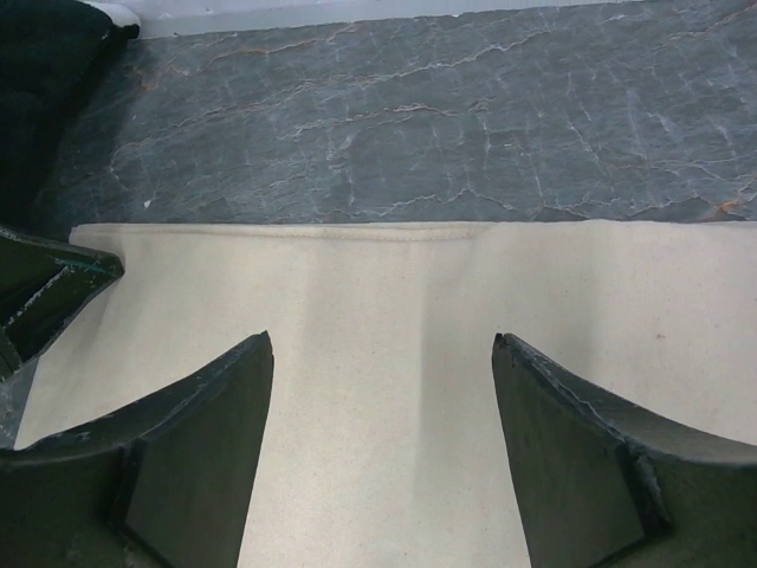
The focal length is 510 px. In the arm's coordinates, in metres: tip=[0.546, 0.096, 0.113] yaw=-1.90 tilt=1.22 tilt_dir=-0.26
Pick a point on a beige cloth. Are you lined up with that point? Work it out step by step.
Beige cloth: pixel (722, 320)
Where the gripper would land if lowered vertically: (424, 387)
Error right in the picture ≈ 0.130 m
Error up in the picture ≈ 0.023 m
Picture right, in the arm's axes = (cos(yaw), sin(yaw)) = (cos(-1.90), sin(-1.90)) = (-0.323, -0.946)
Picture up, in the arm's axes = (-sin(yaw), cos(yaw)) = (0.946, -0.323)
Move = error right × picture right + error up × picture up = 0.130 × (-0.323, -0.946) + 0.023 × (0.946, -0.323) = (-0.020, -0.130) m
New position = tip + move = (0.546, 0.096) + (-0.020, -0.130) = (0.526, -0.034) m
Distance to move = √((-0.020)² + (-0.130)²) = 0.132 m
Lined up (within 0.02 m)? 0.132 ≥ 0.02, so no
